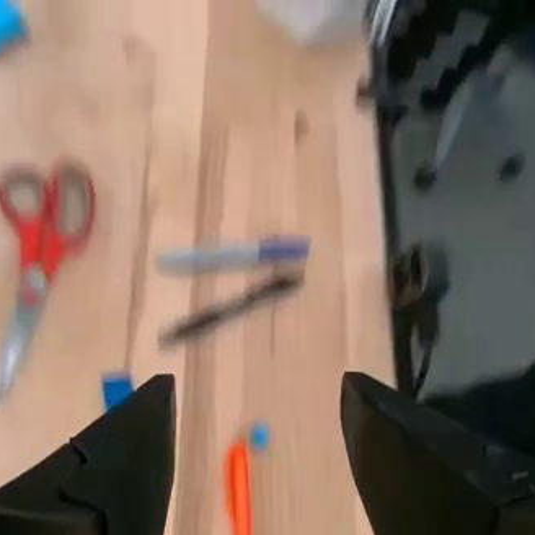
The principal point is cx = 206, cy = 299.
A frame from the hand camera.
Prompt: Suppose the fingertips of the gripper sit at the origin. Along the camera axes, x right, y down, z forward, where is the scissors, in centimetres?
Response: (-13.4, -9.4, 30.3)

